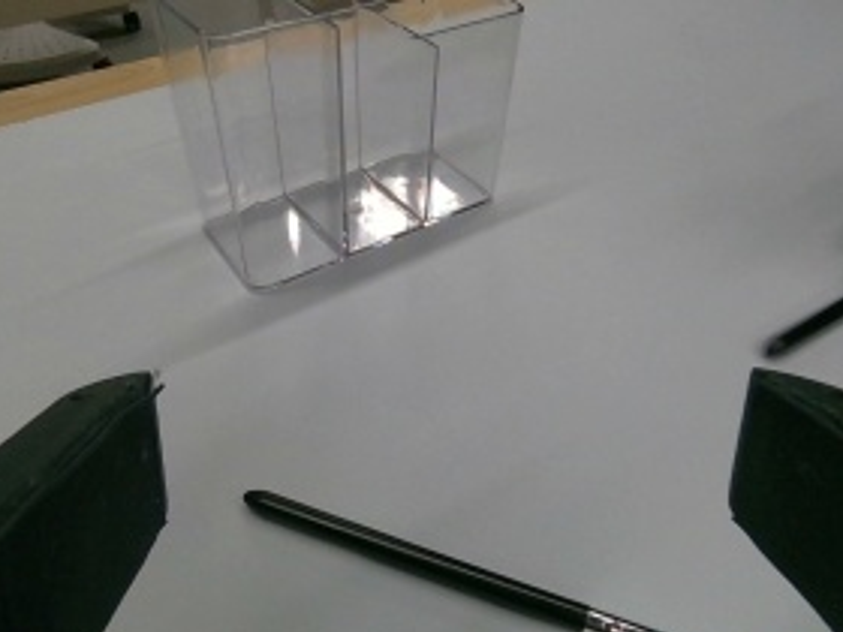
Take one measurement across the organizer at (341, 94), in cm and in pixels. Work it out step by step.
True size: about 13.2 cm
Edge pixels: (188, 144), (501, 144)
Size in pixels = 501 - 188 = 313 px
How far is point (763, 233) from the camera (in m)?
0.294
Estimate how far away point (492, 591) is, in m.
0.178
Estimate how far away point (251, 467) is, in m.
0.209
